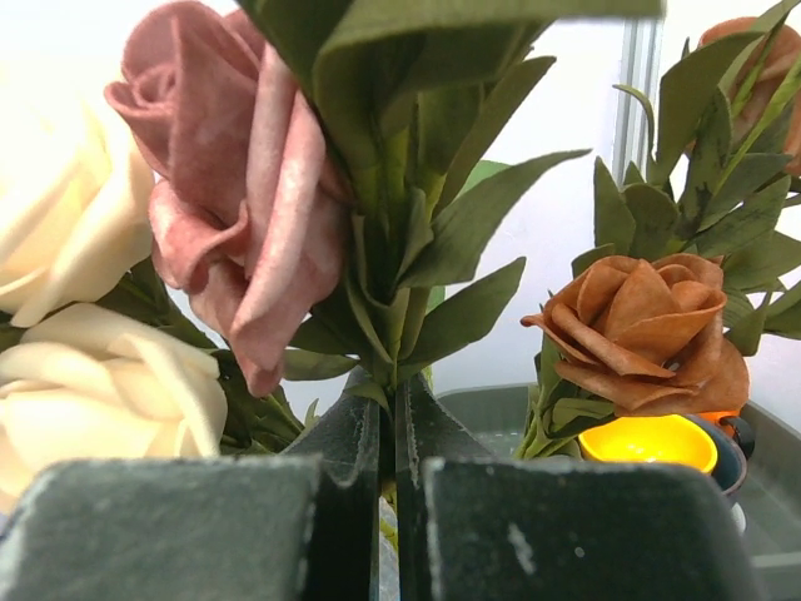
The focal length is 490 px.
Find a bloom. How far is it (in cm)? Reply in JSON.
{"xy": [635, 326], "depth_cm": 12.3}
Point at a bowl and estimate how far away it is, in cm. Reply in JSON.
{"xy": [668, 438], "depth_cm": 44.3}
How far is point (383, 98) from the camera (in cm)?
7.9
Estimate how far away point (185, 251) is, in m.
0.079
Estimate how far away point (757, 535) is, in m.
0.411
